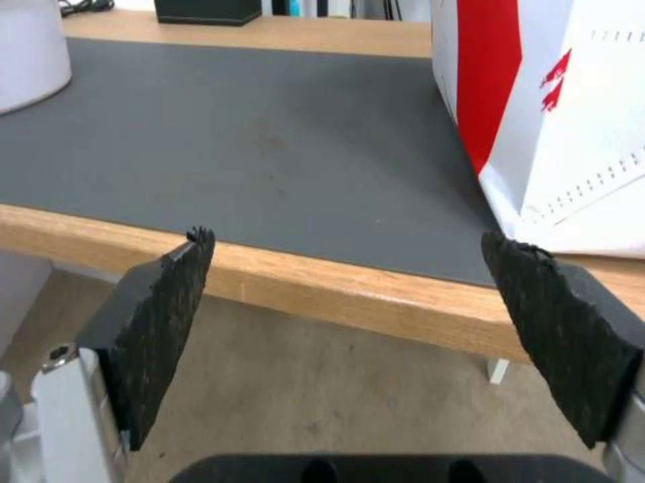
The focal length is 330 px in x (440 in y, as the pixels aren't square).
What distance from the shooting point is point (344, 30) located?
25.75 inches

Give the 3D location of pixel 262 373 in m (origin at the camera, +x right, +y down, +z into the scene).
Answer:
(-0.211, 0.343, 1.108)

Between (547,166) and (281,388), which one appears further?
(281,388)

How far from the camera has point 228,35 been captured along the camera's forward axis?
2.064 feet

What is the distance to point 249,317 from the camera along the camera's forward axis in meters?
1.25

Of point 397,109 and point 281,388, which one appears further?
point 281,388

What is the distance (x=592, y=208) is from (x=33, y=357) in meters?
1.58

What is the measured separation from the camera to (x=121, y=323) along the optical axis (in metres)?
0.08

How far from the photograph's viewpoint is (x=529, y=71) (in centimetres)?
19.0

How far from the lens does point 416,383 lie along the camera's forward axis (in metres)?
1.08

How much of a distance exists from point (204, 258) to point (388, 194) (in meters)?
0.19

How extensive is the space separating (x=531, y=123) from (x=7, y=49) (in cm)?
49.7

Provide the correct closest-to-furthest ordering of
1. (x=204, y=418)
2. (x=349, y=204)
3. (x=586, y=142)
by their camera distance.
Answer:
(x=586, y=142)
(x=349, y=204)
(x=204, y=418)

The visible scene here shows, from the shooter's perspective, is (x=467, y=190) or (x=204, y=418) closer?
(x=467, y=190)

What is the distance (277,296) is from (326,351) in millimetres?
957

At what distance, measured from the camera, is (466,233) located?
0.808ft

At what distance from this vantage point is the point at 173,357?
97 mm

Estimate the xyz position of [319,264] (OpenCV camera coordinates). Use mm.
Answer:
(-3, 13, 229)

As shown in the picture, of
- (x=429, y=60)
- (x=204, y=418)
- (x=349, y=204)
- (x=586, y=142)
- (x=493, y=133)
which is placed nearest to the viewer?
(x=586, y=142)

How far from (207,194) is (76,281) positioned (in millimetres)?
1476

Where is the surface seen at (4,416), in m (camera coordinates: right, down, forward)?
(-0.067, 0.028, 0.068)

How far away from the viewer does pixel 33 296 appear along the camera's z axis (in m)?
1.32

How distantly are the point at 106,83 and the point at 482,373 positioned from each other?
1.18 meters
